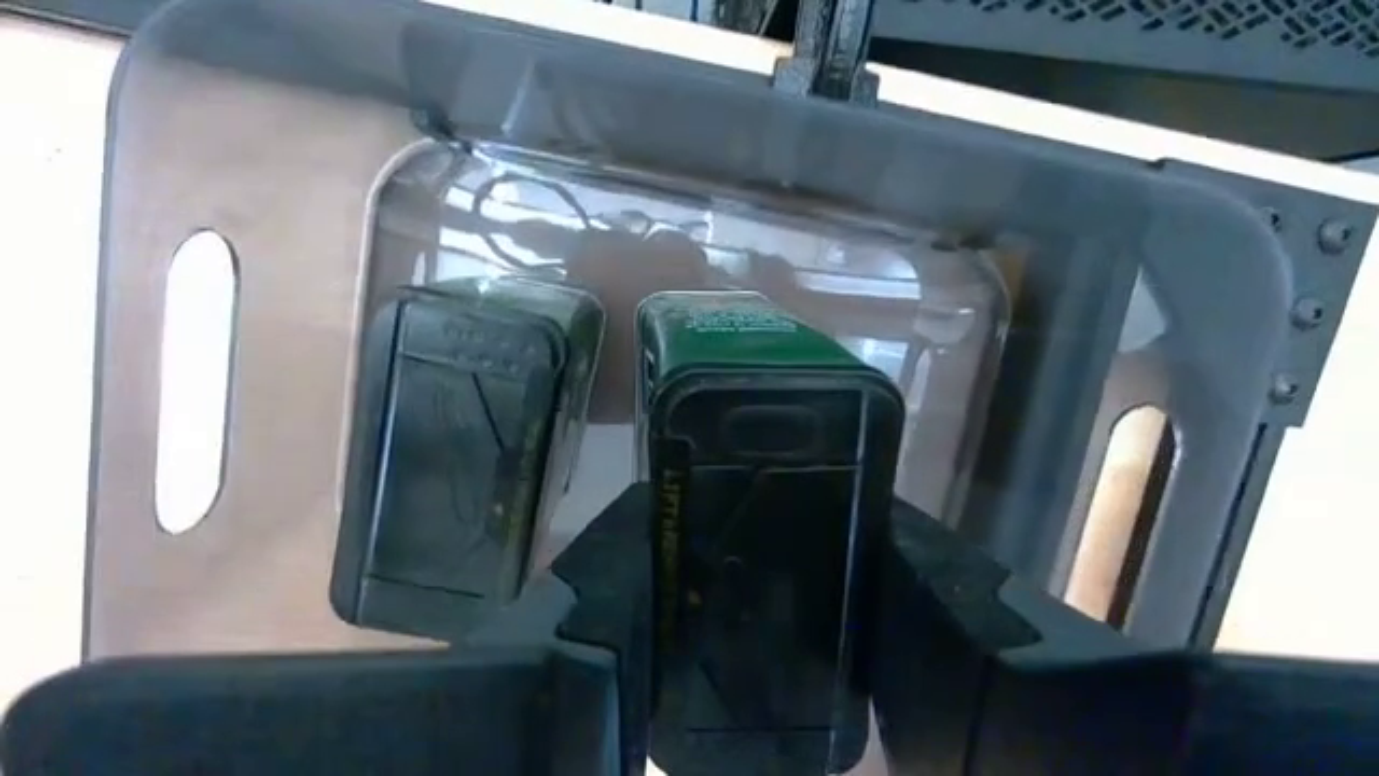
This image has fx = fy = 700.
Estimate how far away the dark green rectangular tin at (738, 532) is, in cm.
8.7
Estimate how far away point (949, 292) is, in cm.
19.6
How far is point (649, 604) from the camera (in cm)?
6.8
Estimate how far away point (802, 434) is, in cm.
8.4
